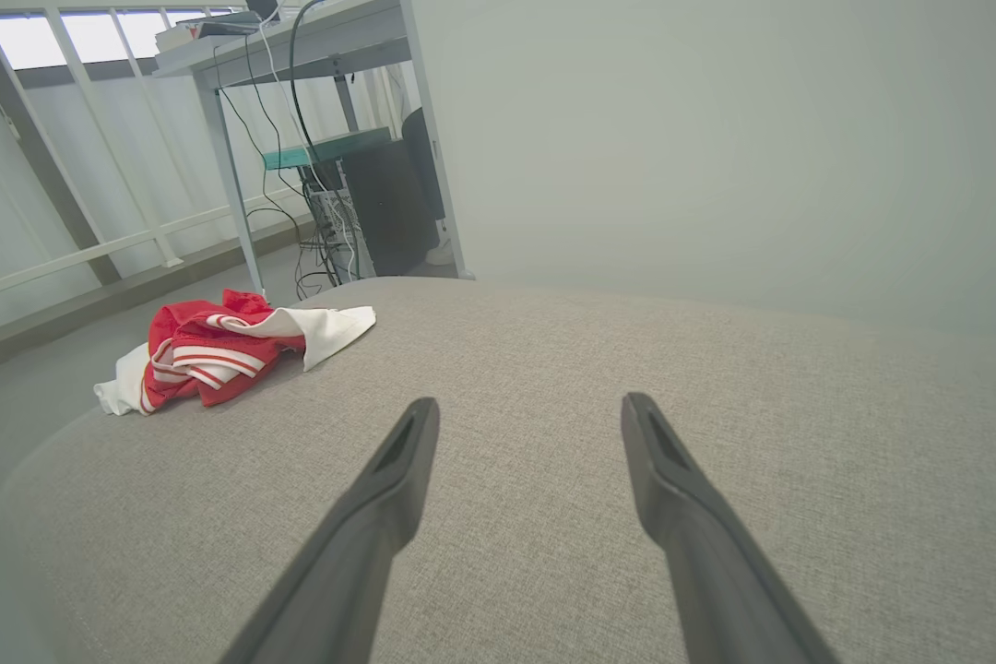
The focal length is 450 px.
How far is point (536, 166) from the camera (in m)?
0.806
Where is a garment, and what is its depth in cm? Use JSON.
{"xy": [215, 344], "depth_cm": 37.6}
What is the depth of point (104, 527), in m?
0.308
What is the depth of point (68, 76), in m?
1.717
